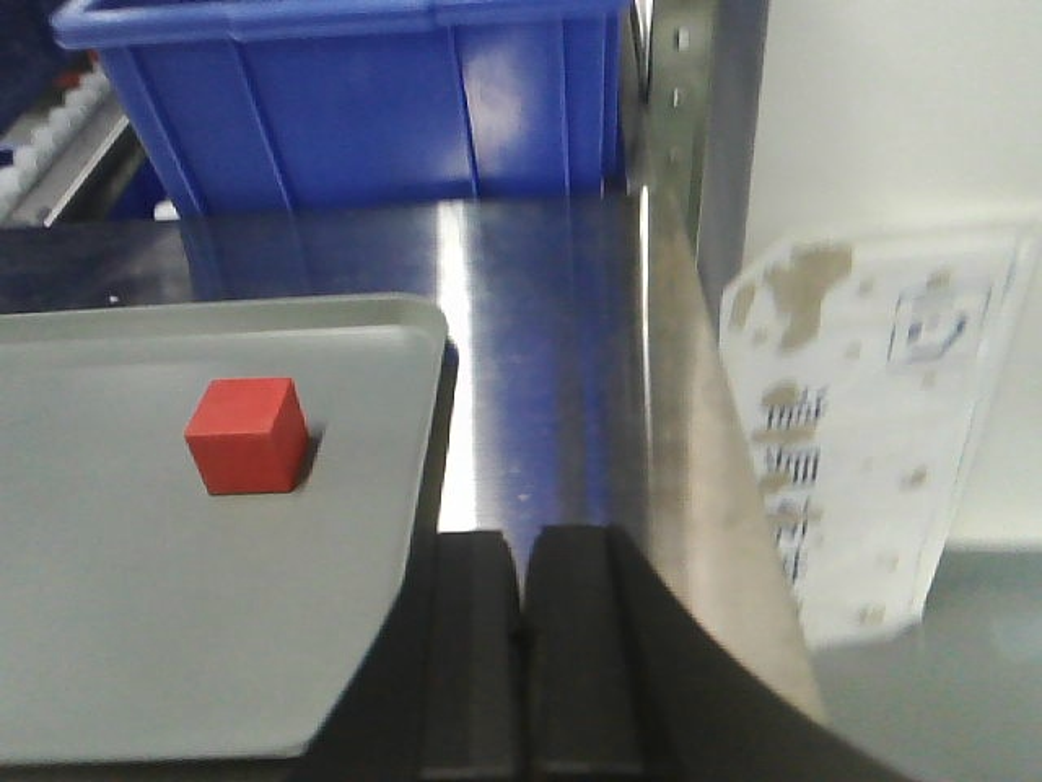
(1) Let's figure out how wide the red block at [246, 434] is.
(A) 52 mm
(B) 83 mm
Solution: (A)
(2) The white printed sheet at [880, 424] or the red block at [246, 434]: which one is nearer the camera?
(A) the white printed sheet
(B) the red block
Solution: (B)
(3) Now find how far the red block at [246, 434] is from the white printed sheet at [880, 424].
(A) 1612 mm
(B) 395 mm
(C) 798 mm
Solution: (C)
